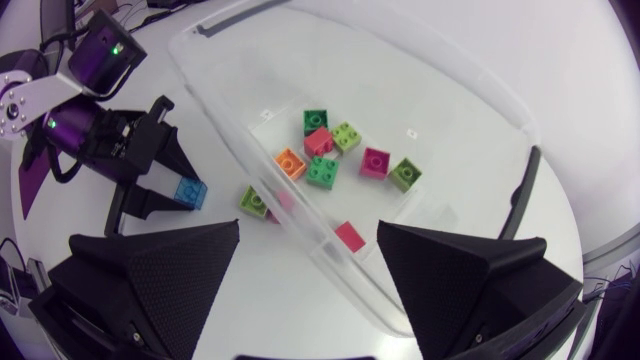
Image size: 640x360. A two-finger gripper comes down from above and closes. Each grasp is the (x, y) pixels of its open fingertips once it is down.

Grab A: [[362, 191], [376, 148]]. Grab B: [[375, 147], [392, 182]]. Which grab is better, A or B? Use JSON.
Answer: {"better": "A", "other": "blocked"}

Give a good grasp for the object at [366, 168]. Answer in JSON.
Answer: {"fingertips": [[360, 151], [379, 187]]}

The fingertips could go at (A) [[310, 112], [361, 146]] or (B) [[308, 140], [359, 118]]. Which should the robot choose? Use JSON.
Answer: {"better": "A", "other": "finger_hits_object"}

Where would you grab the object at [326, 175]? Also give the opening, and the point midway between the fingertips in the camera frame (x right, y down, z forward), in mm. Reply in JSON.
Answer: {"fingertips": [[295, 145], [351, 164]], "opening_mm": 78, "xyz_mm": [16, -18, 297]}

